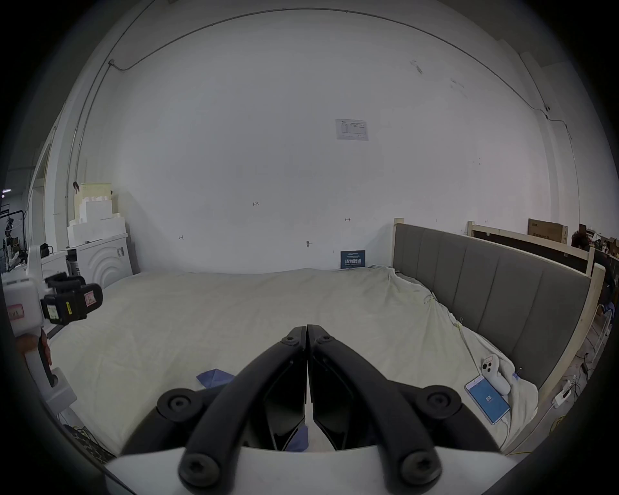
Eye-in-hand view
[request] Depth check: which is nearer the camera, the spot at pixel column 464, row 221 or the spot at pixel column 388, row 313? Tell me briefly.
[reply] The spot at pixel column 388, row 313.
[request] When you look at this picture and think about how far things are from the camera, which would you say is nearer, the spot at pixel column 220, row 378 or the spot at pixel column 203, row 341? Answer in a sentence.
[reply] The closer one is the spot at pixel column 220, row 378.
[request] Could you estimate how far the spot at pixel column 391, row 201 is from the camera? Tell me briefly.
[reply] Maybe 118.5 cm.
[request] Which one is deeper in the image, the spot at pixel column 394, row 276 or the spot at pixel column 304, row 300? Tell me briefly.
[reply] The spot at pixel column 394, row 276.
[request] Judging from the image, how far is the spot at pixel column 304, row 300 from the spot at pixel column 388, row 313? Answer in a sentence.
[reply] That's roughly 35.9 cm.
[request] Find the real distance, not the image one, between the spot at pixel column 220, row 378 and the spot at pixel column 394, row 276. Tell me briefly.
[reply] Straight line: 91.3 cm.
